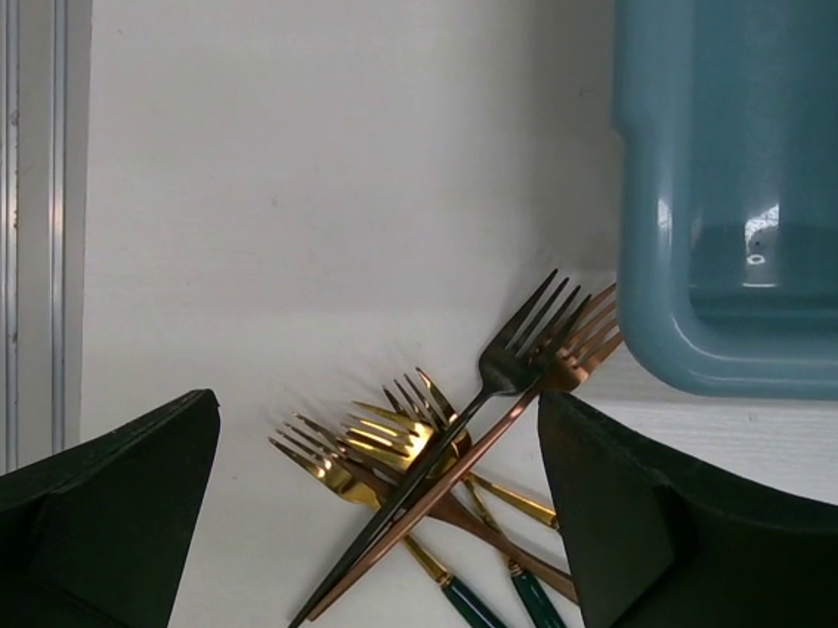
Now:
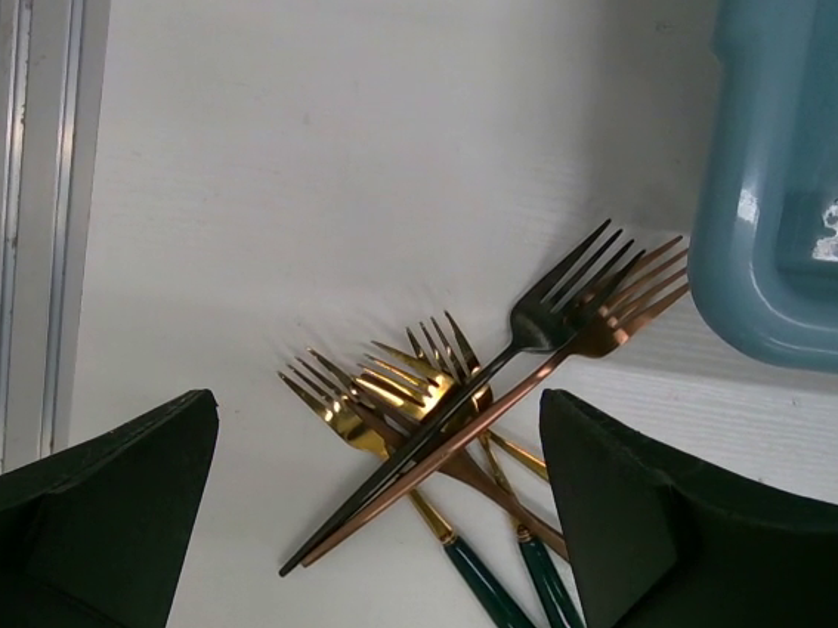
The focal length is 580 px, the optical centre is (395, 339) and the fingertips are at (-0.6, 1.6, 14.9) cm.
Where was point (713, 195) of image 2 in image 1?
[629, 255]
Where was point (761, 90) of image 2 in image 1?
[657, 162]
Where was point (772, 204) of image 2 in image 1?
[679, 257]
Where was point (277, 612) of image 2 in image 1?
out of view
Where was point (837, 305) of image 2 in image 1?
[748, 338]
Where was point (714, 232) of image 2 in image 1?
[635, 286]
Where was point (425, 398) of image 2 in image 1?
[408, 449]
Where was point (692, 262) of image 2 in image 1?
[620, 313]
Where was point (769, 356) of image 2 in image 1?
[697, 389]
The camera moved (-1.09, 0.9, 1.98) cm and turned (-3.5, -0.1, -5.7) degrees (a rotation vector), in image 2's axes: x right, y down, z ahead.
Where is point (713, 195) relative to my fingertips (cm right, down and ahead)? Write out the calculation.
Match in image 1: (629, 255)
Lens distortion: small
Corrected for the turn = (629, 255) rotated by (3.5, 0.1, 5.7) degrees = (641, 243)
Shift in x = 641 - 713 = -72 px
Pixels from centre = 641 - 395 = 246 px
Depth = (focal length * move right - pixels from centre * move ahead) / shift = (580 * (-1.09) - 246 * 1.98) / (-72) = (-632.2 - 487.08) / (-72) = -1119.28 / (-72) = 15.5 cm
Right of the camera = (x - centre x) * depth / focal length = (713 - 395) * 15.5 / 580 = 8.5 cm
Down from the camera = (y - centre y) * depth / focal length = (195 - 339) * 15.5 / 580 = -3.8 cm
Offset = (right, down, depth) - fingertips = (8.5, -3.8, 15.5) - (-0.6, 1.6, 14.9) = (9.1, -5.4, 0.6) cm
Between the fingers? no
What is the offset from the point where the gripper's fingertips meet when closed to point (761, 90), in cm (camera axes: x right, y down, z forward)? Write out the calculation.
Match in image 1: (657, 162)
Lens distortion: small
Corrected for the turn = (657, 162) rotated by (3.5, 0.1, 5.7) degrees = (682, 150)
Shift in x = 682 - 761 = -79 px
Pixels from centre = 682 - 395 = 287 px
Depth = (focal length * move right - pixels from centre * move ahead) / shift = (580 * (-1.09) - 287 * 1.98) / (-79) = (-632.2 - 568.26) / (-79) = -1200.46 / (-79) = 15.2 cm
Right of the camera = (x - centre x) * depth / focal length = (761 - 395) * 15.2 / 580 = 9.6 cm
Down from the camera = (y - centre y) * depth / focal length = (90 - 339) * 15.2 / 580 = -6.5 cm
Offset = (right, down, depth) - fingertips = (9.6, -6.5, 15.2) - (-0.6, 1.6, 14.9) = (10.2, -8.1, 0.3) cm
Between the fingers? no
